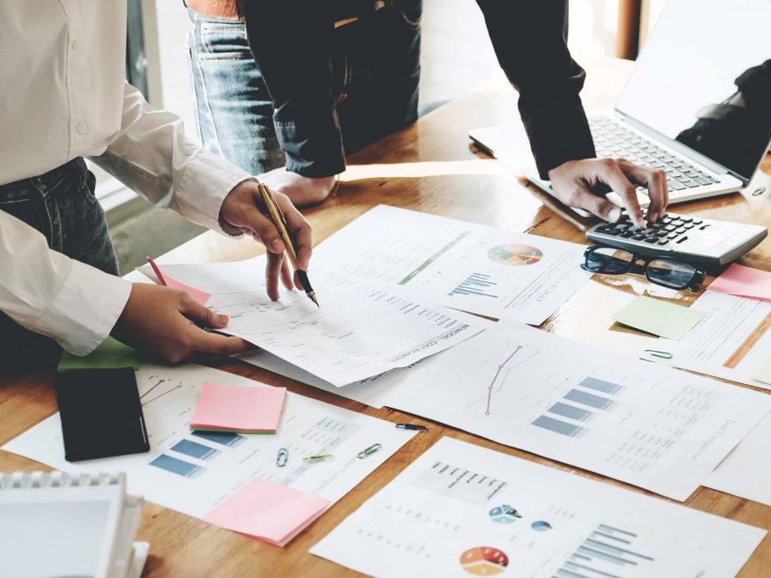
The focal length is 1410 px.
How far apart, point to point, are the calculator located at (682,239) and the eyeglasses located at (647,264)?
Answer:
0.05 meters
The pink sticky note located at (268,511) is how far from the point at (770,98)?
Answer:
0.77 meters
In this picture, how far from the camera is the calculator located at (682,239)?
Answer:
1.42 meters
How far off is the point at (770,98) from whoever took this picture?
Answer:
1.53 meters
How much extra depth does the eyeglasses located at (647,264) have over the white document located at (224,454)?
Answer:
0.26 meters
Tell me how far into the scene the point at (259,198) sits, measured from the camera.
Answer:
1.38 meters
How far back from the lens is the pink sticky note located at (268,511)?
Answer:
1.08 meters
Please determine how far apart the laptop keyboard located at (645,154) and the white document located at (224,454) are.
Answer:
0.71 meters
